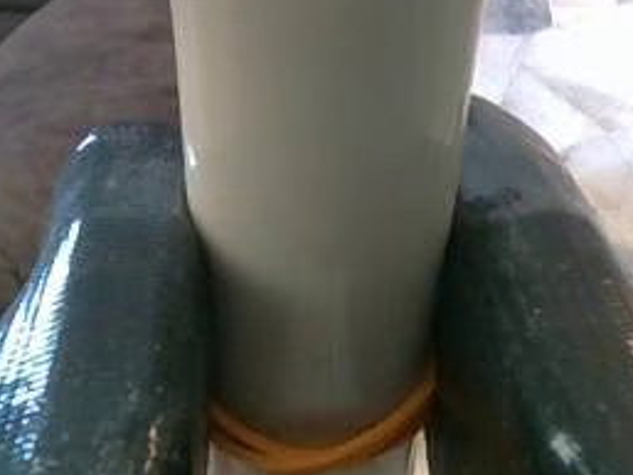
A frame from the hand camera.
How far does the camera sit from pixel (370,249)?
2.9in
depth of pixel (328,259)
2.9in
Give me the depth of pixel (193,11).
2.5in
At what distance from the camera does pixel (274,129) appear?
2.6in
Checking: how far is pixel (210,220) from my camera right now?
2.9in
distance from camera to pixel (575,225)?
3.0in
